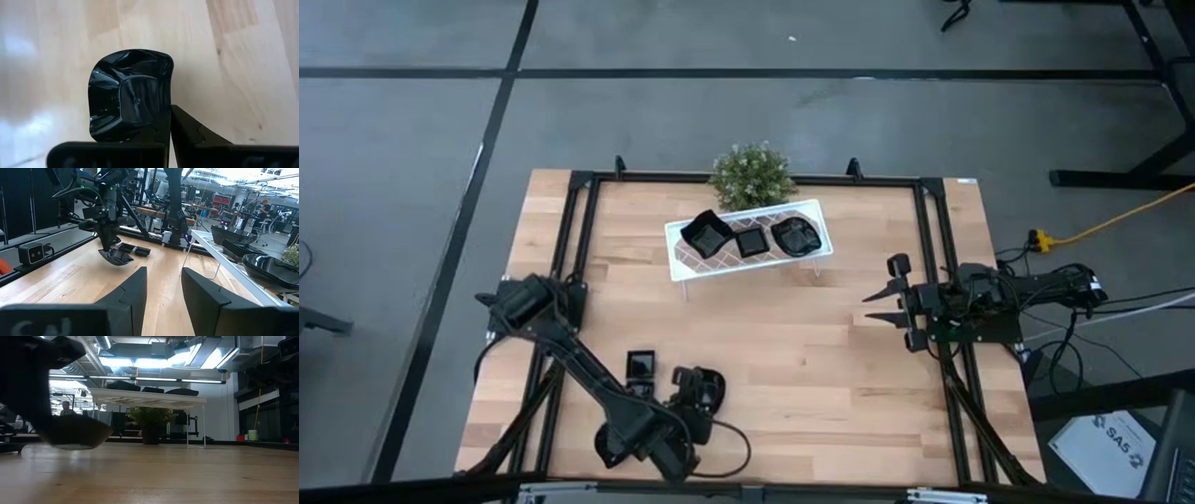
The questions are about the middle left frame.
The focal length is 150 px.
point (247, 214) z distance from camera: 3876 millimetres
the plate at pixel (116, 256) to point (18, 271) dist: 236 millimetres
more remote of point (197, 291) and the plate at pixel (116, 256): the plate at pixel (116, 256)
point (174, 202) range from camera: 654 millimetres
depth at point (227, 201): 3809 millimetres
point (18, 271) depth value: 360 millimetres
